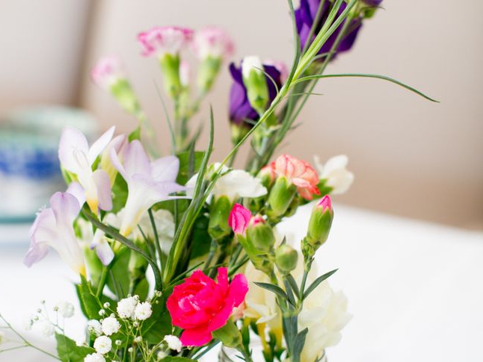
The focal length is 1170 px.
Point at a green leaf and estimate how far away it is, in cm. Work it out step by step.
Location: (366, 76)
Opposite edges: (294, 80), (438, 100)
Apparent size = sqrt((438 - 294)^2 + (100 - 80)^2) = 145 px
Real size ≈ 7.4 cm
Distance from the camera = focal length * real size / apparent size = 1170 * 7.4 / 145 = 59.7 cm
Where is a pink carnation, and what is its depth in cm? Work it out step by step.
Location: (205, 304)
Opposite edges: (179, 327), (242, 274)
Apparent size = sqrt((242 - 179)^2 + (327 - 274)^2) = 82 px
Real size ≈ 4.2 cm
Distance from the camera = focal length * real size / apparent size = 1170 * 4.2 / 82 = 59.9 cm
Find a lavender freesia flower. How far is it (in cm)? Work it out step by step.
Location: (145, 183)
Opposite edges: (127, 235), (141, 144)
Apparent size = sqrt((141 - 127)^2 + (235 - 144)^2) = 92 px
Real size ≈ 4.9 cm
Distance from the camera = focal length * real size / apparent size = 1170 * 4.9 / 92 = 62.3 cm
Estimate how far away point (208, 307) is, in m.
0.591
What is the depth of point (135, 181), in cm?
61.4
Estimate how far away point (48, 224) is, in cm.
61.7
